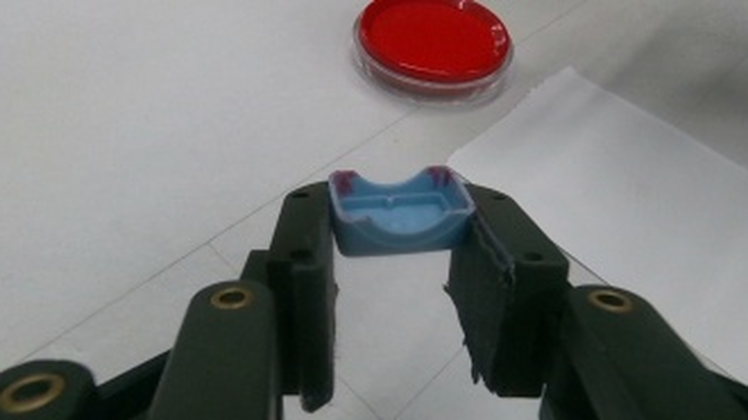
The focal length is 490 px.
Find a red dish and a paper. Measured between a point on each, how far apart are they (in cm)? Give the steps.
Red dish: at (436, 42), depth ≈ 23.8 cm
Paper: at (660, 216), depth ≈ 20.3 cm
Offset across the image ≈ 12.5 cm
Depth offset = 23.8 − 20.3 = 3.5 cm
Distance = √(offset across the image² + depth offset²) = √(12.5² + 3.5²) = 13.0 cm
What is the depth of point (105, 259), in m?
0.170
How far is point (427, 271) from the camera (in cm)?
17.9
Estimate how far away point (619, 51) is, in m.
0.271
